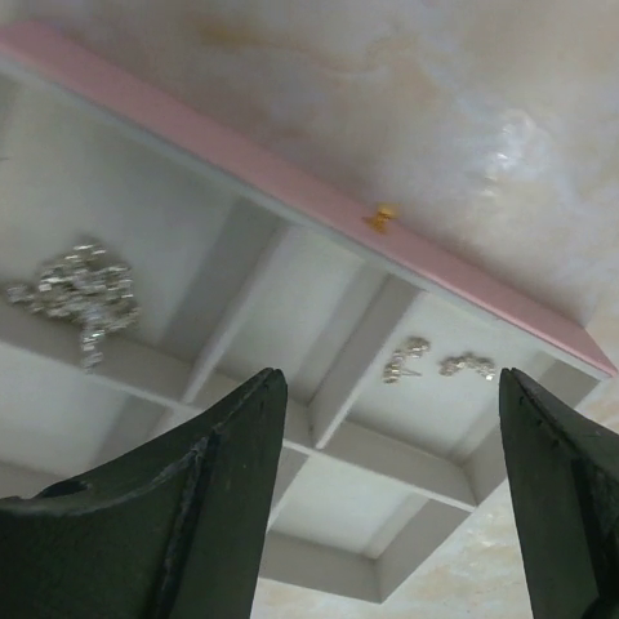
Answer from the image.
How far is the jewelry at (79, 293) from the end of the gripper fingers?
0.11 metres
